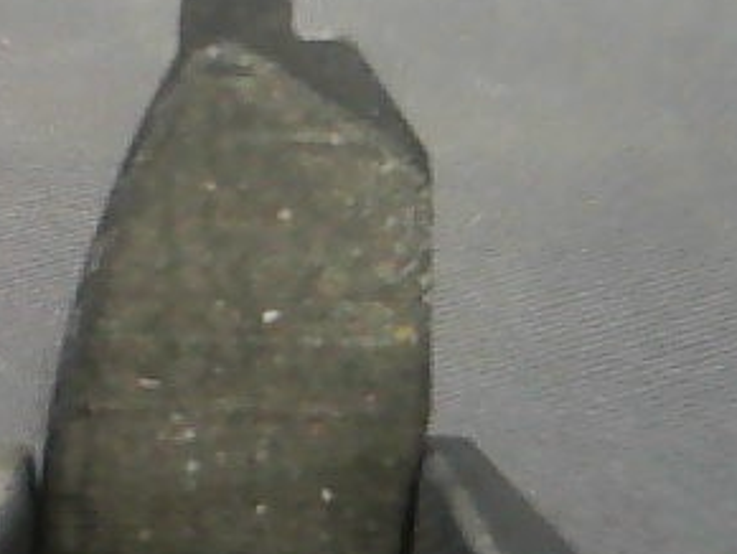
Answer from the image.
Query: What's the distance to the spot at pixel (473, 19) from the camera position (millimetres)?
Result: 462
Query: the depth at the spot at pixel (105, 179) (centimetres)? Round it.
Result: 40
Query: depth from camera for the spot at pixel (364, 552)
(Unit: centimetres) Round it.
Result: 11
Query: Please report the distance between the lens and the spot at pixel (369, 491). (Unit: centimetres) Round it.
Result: 11
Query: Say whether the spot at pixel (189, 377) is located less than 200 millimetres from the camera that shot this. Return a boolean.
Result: True
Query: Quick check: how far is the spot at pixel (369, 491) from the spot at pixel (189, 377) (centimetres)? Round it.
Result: 2
